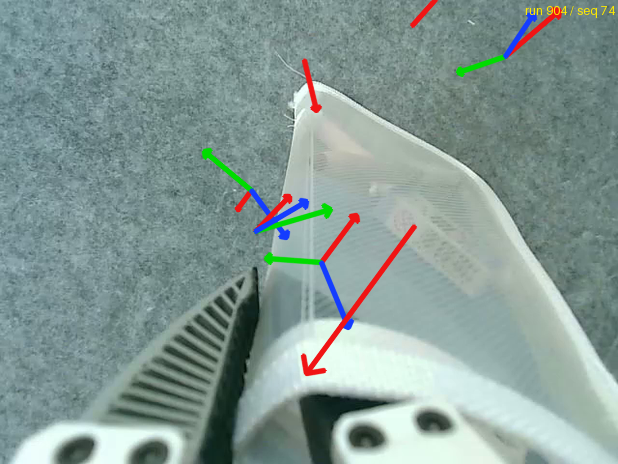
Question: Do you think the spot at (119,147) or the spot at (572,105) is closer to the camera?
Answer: spot at (119,147)

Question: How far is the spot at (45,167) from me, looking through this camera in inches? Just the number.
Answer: 9.2

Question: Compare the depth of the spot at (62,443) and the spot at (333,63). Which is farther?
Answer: spot at (333,63)

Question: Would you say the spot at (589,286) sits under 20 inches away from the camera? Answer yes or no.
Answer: yes

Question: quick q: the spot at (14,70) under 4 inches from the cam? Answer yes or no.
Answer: no

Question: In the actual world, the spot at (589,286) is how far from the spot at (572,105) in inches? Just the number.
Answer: 4.6

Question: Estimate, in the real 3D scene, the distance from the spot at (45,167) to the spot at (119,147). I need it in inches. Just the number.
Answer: 1.5

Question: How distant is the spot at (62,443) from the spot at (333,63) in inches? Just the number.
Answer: 9.3

